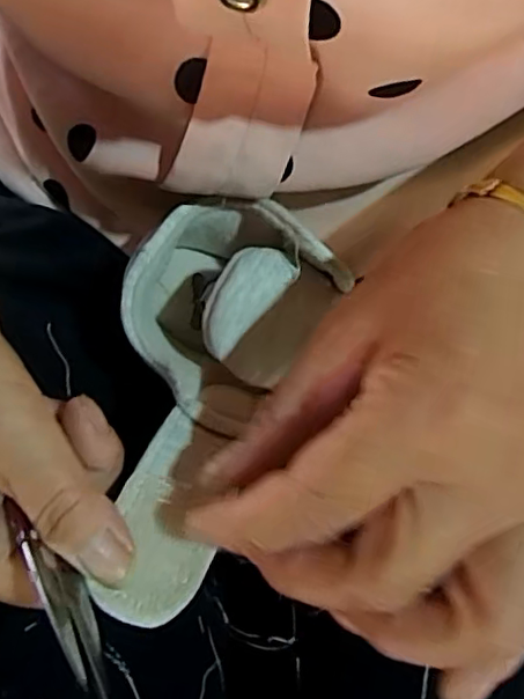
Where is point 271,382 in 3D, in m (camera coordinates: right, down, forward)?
(0.003, 0.012, 0.256)

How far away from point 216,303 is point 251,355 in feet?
0.08

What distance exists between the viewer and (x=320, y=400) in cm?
19.2

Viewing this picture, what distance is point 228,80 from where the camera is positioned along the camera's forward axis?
0.24 meters

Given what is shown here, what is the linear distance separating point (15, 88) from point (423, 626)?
0.939 ft

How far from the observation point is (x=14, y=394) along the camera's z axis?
0.640 ft

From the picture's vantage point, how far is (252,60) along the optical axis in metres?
0.23

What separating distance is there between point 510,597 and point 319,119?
0.543 feet

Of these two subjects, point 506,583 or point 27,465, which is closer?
point 506,583

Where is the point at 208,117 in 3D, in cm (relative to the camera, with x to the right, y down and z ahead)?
(-1.9, -8.3, 24.0)

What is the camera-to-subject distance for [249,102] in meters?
0.24

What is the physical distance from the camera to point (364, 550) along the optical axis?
173 mm

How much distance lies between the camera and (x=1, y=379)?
0.641 feet

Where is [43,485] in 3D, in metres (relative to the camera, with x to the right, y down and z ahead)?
(-0.060, 0.037, 0.190)

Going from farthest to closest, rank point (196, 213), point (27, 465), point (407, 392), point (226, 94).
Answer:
point (196, 213) > point (226, 94) > point (27, 465) > point (407, 392)

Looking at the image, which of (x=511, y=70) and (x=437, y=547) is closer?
(x=437, y=547)

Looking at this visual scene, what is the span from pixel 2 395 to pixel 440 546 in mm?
124

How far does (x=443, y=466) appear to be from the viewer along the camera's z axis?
0.16 metres

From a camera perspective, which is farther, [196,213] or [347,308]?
[196,213]

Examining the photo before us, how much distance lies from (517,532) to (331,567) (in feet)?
0.15

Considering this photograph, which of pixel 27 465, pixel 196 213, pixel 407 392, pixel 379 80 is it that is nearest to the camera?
pixel 407 392

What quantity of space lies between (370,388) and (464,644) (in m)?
0.06

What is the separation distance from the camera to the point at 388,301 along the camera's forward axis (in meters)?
0.18
